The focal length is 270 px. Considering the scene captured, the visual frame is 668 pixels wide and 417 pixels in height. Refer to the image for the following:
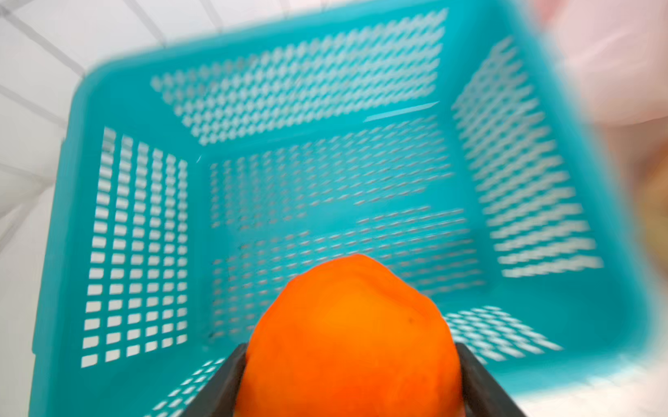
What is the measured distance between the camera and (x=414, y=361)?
0.069 m

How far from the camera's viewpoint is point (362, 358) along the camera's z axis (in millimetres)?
68

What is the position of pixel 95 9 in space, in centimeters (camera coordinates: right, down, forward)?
(-20.2, -15.8, 23.9)

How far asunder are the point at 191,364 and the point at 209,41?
9.29 inches

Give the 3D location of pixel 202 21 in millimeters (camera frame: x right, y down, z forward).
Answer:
(-136, -183, 287)

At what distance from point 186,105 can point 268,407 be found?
24.4 centimetres

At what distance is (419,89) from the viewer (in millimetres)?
264

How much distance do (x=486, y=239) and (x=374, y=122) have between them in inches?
5.90

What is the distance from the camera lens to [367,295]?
0.259 ft

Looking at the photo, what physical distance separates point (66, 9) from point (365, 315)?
1.079 feet

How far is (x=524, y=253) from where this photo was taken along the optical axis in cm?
20.8

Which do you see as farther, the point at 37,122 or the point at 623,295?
the point at 37,122

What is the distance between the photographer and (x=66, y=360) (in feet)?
0.549

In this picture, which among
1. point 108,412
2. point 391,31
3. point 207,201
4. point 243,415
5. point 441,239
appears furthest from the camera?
point 207,201

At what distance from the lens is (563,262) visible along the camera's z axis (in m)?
0.176

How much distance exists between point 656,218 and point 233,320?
38.4cm

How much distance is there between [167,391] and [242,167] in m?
0.183

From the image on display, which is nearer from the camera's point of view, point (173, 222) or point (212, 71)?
point (212, 71)

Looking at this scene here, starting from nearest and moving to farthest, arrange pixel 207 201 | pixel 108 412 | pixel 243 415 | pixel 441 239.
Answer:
pixel 243 415 < pixel 108 412 < pixel 441 239 < pixel 207 201

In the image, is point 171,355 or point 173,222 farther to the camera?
point 173,222

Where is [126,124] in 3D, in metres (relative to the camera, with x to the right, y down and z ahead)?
(-0.166, -0.063, 0.227)

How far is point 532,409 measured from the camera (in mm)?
209

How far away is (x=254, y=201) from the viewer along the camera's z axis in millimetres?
276
